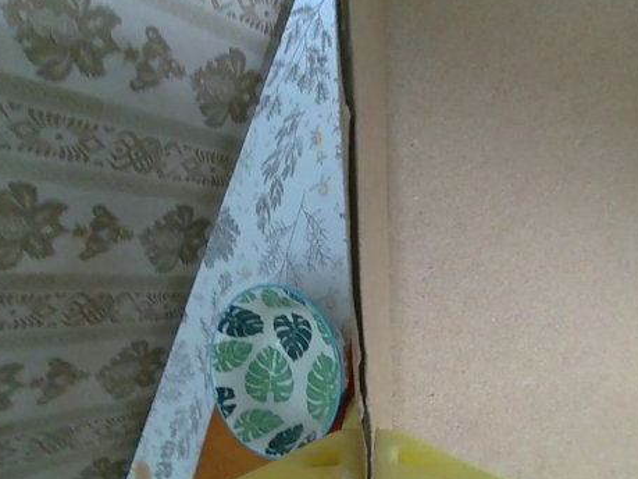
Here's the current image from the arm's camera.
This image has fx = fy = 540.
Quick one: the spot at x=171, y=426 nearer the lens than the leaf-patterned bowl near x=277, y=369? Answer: no
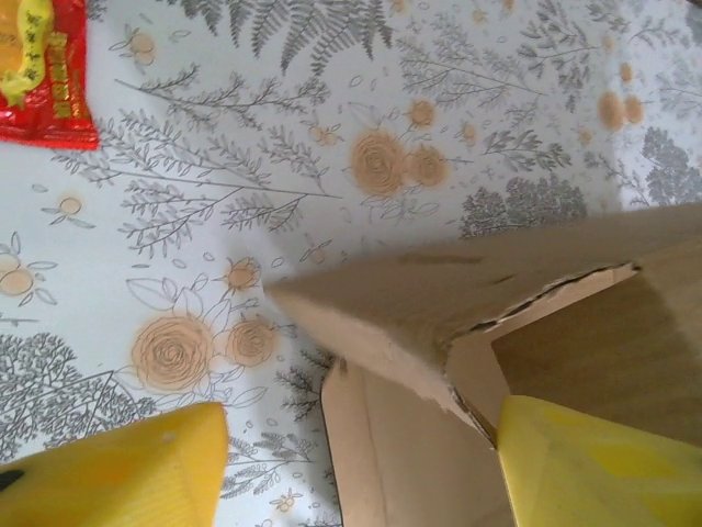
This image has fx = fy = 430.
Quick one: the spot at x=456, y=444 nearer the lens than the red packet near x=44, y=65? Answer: no
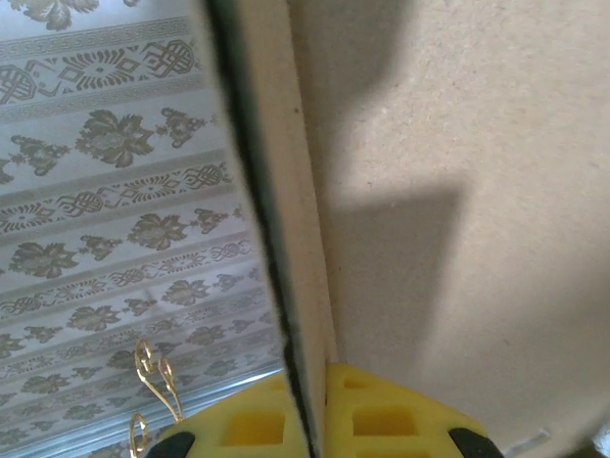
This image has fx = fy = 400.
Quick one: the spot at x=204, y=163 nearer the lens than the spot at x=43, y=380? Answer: yes
